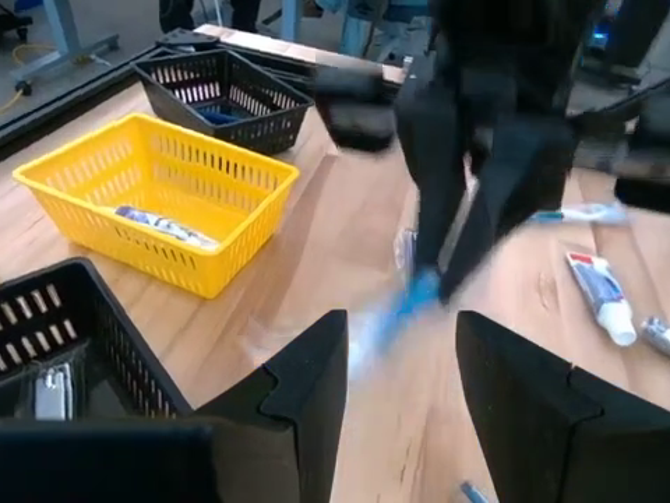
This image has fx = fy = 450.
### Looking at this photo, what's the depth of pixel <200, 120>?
~387 mm

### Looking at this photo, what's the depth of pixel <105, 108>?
~488 mm

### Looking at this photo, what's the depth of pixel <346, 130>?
~246 mm

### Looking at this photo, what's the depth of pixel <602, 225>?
~433 mm

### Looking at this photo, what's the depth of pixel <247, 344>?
~288 mm

